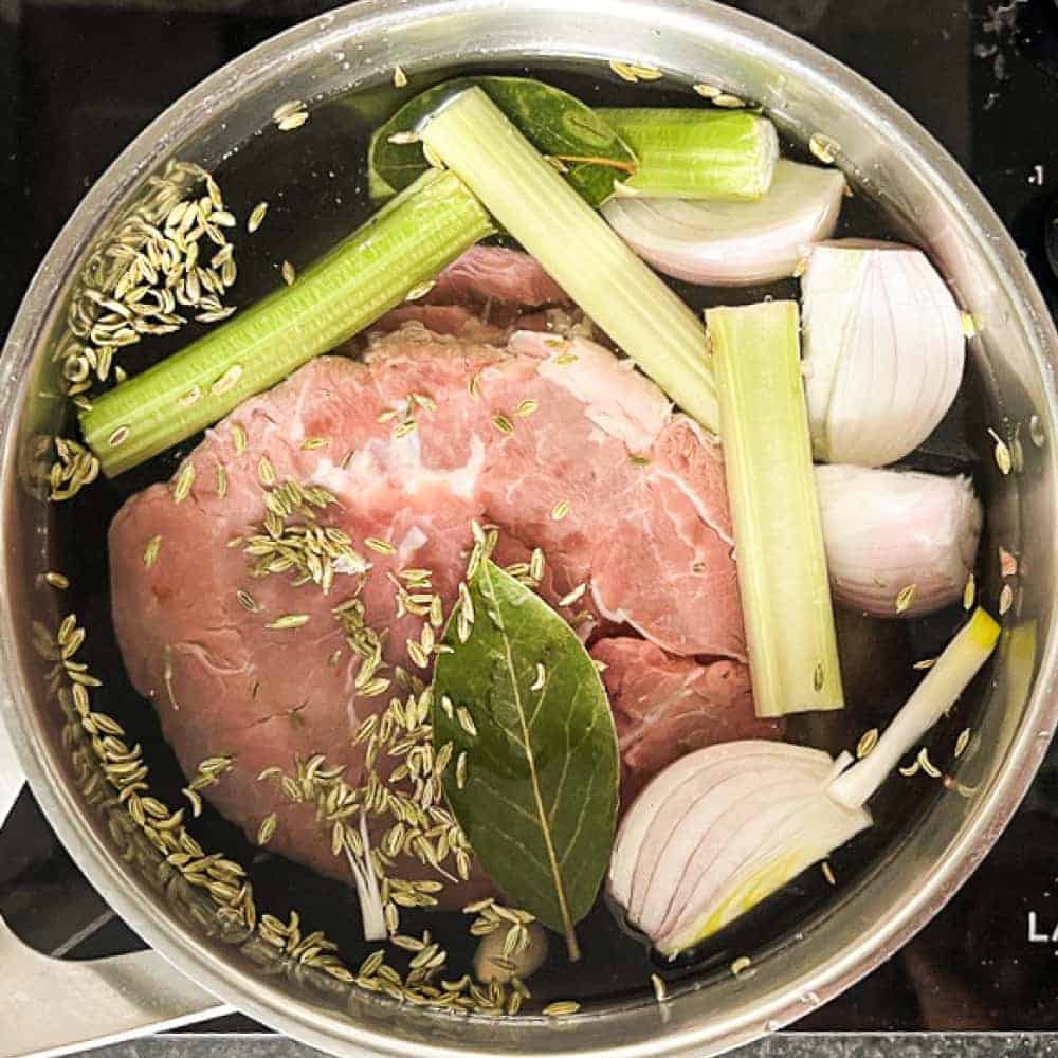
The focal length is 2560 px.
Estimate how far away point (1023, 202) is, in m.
0.533
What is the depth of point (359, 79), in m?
0.512
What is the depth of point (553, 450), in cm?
50.3
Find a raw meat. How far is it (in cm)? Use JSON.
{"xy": [427, 512], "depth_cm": 50.2}
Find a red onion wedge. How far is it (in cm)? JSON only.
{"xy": [761, 812], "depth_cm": 50.2}
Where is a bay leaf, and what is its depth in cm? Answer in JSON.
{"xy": [528, 751], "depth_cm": 49.4}
